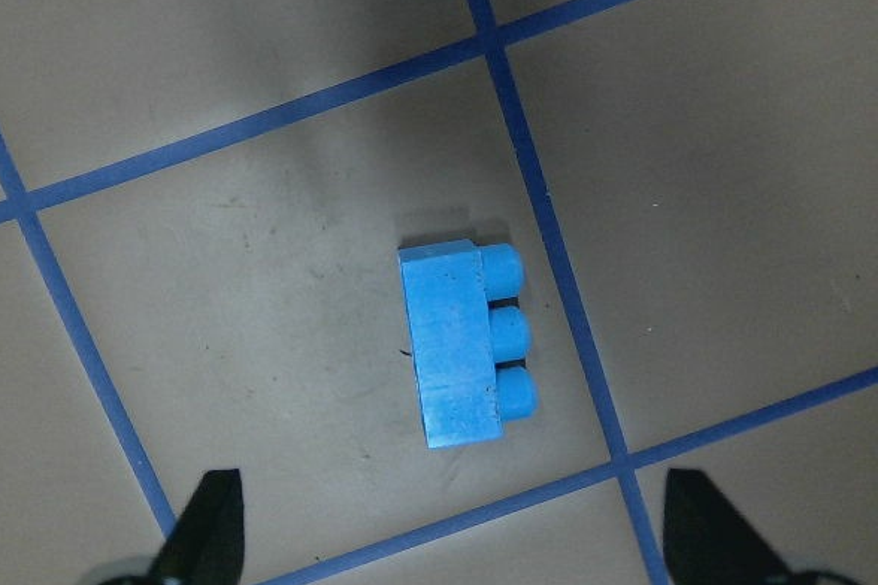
**Question:** Project the fingertip-to-blue block at x=462, y=338 vector onto the approach axis: how long is it? (in millimetres) Format: JSON
**Answer:** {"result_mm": 162}

**Question:** Could you work out how far sideways the hand has to go to line up with the blue block at x=462, y=338? (in millimetres) Format: JSON Use signs: + is right.
**Answer:** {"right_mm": 13}

